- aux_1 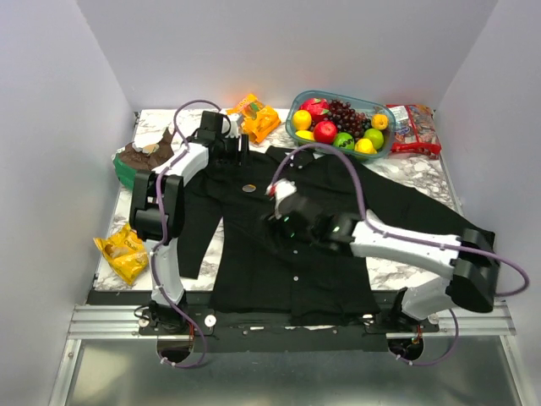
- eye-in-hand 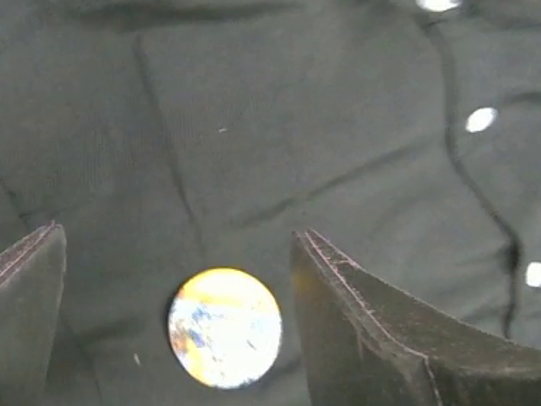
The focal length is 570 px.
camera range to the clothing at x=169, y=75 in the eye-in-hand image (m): 0.211
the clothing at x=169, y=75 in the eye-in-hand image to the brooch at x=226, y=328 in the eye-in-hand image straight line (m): 0.102
